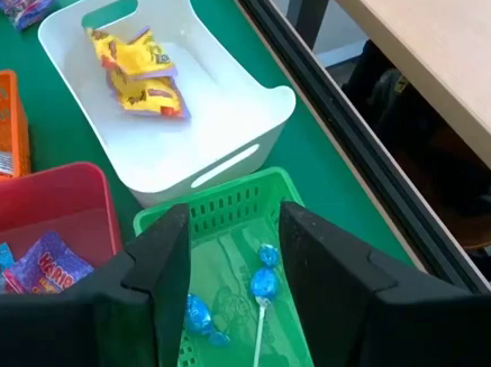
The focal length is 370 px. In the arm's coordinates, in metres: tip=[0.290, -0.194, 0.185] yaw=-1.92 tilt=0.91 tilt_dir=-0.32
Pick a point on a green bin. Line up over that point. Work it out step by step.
Green bin: at (221, 216)
Spot straight below the gripper: (219, 321)
Gap right in the picture ≈ 0.002 m
Gap up in the picture ≈ 0.072 m
Picture right, in the arm's axes = (cos(yaw), sin(yaw)) = (cos(-1.92), sin(-1.92)) = (-0.342, -0.940)
Picture up, in the arm's axes = (-sin(yaw), cos(yaw)) = (0.940, -0.342)
Move = gap right × picture right + gap up × picture up = 0.002 × (-0.342, -0.940) + 0.072 × (0.940, -0.342) = (0.067, -0.027) m
New position = tip + move = (0.290, -0.194) + (0.067, -0.027) = (0.357, -0.221) m
Distance to move = √(0.067² + (-0.027)²) = 0.072 m
Lined up to begin with (within 0.02 m)? 0.072 ≥ 0.02, so no
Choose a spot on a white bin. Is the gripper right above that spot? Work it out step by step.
White bin: at (210, 110)
Spot straight below the gripper: (219, 321)
Gap right in the picture ≈ -0.005 m
Gap up in the picture ≈ 0.182 m
Picture right, in the arm's axes = (cos(yaw), sin(yaw)) = (cos(-1.92), sin(-1.92)) = (-0.342, -0.940)
Picture up, in the arm's axes = (-sin(yaw), cos(yaw)) = (0.940, -0.342)
Move = gap right × picture right + gap up × picture up = -0.005 × (-0.342, -0.940) + 0.182 × (0.940, -0.342) = (0.173, -0.058) m
New position = tip + move = (0.290, -0.194) + (0.173, -0.058) = (0.463, -0.252) m
Distance to move = √(0.173² + (-0.058)²) = 0.182 m
Lined up (within 0.02 m)? 0.182 ≥ 0.02, so no
